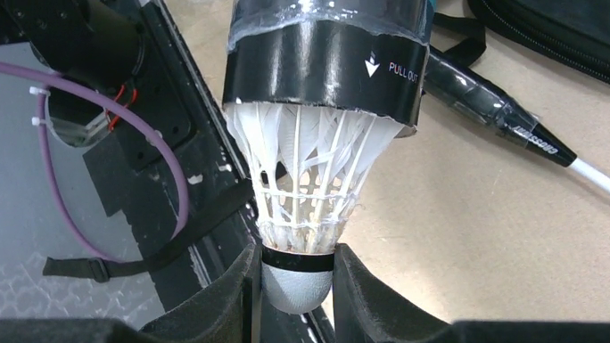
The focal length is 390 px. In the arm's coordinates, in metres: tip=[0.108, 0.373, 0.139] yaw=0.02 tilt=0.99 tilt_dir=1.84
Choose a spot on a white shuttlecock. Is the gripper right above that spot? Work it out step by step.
White shuttlecock: pixel (327, 142)
Spot straight below the gripper: (298, 250)
Gap right in the image ~ 0.021 m
Gap up in the image ~ 0.035 m
Image right, in the arm's axes = (cos(yaw), sin(yaw)) = (cos(0.02), sin(0.02)) = (1.000, 0.020)
Image up, in the arm's axes = (-sin(yaw), cos(yaw)) = (-0.020, 1.000)
Move = gap right * image right + gap up * image up = 0.021 * (1.000, 0.020) + 0.035 * (-0.020, 1.000) = (0.020, 0.035) m
New position = tip + move = (0.108, 0.373) + (0.020, 0.035) = (0.128, 0.408) m
Distance to move = sqrt(0.020**2 + 0.035**2) = 0.040 m
Lined up (within 0.02 m)? 0.040 >= 0.02, so no
